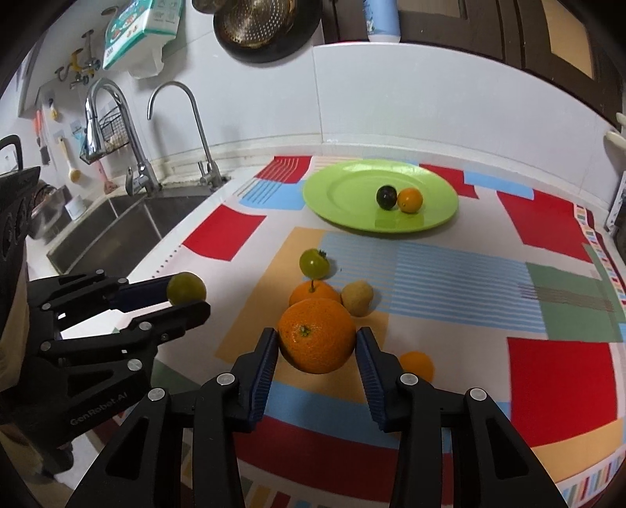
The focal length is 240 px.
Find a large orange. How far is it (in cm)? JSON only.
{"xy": [316, 340], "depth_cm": 10.7}
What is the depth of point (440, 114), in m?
0.31
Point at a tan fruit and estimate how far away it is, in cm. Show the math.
Location: (357, 297)
Endpoints: (357, 280), (357, 317)
Apparent span = 317 − 280 = 37 px
Actual span ≈ 2.9 cm
Distance from the camera = focal length × actual span ÷ apparent span = 240 × 2.9 ÷ 37 = 18.8 cm
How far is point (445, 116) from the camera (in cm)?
31.1
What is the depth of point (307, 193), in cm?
31.6
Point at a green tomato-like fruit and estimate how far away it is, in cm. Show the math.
Location: (314, 264)
Endpoints: (299, 268), (328, 260)
Apparent span = √((328 − 299)² + (268 − 260)²) = 30 px
Actual span ≈ 2.7 cm
Distance from the camera = focal length × actual span ÷ apparent span = 240 × 2.7 ÷ 30 = 21.6 cm
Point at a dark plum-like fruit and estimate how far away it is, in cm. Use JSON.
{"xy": [386, 197], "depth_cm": 27.9}
